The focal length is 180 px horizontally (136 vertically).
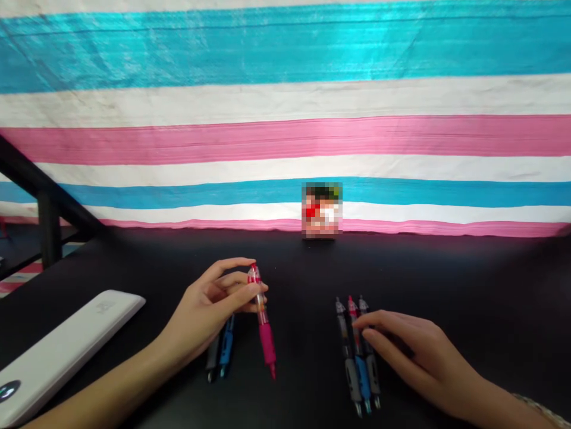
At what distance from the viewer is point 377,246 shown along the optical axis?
1.341 ft

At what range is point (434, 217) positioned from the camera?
38.0 centimetres

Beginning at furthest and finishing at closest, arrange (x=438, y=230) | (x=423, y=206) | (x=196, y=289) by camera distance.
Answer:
(x=438, y=230) > (x=423, y=206) > (x=196, y=289)

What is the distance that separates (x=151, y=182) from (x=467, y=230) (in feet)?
2.219

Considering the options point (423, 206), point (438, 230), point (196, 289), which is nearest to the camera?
point (196, 289)

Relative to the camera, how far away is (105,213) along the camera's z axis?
0.444 meters

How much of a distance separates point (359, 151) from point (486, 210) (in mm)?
316

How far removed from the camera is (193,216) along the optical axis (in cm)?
43.5

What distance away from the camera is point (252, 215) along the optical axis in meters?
0.428

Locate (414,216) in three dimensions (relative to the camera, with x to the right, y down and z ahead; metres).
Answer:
(0.283, 0.006, 0.388)

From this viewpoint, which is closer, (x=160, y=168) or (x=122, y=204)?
(x=160, y=168)

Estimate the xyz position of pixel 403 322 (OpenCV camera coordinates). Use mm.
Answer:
(121, 146, 186)

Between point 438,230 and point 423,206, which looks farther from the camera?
point 438,230

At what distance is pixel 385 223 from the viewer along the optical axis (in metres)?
0.417

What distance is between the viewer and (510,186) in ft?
1.014

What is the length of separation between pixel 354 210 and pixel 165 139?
15.03 inches

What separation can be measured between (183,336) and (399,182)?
1.401 feet

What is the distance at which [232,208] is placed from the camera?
0.414 meters

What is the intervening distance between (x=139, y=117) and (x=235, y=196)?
0.207 m

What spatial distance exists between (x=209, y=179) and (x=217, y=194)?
0.048 metres

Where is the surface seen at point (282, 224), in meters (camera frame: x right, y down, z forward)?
(-0.005, 0.031, 0.441)

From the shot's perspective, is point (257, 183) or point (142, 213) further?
point (142, 213)

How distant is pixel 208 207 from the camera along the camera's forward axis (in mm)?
413
